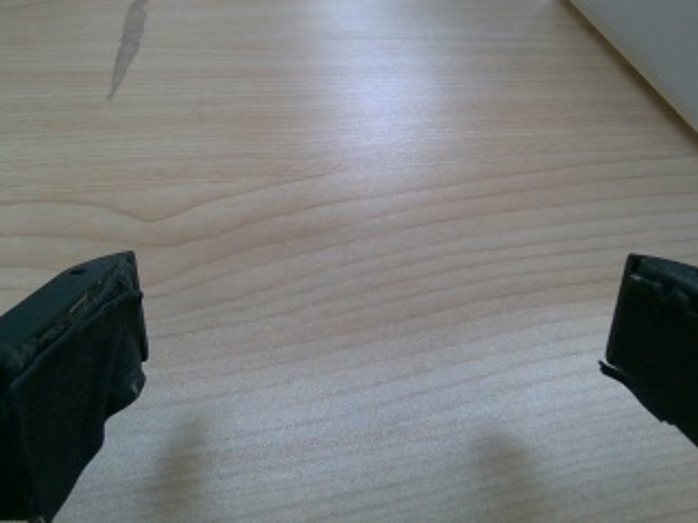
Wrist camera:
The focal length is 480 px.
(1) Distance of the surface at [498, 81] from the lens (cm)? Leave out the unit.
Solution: 20.7
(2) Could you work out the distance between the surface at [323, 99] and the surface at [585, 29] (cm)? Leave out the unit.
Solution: 14.8
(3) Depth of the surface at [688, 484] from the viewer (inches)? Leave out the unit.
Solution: 4.4
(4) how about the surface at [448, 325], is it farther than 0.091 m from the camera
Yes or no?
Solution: yes
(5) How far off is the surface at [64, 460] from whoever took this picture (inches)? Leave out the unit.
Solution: 2.5
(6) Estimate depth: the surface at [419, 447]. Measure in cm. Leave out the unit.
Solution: 11.0
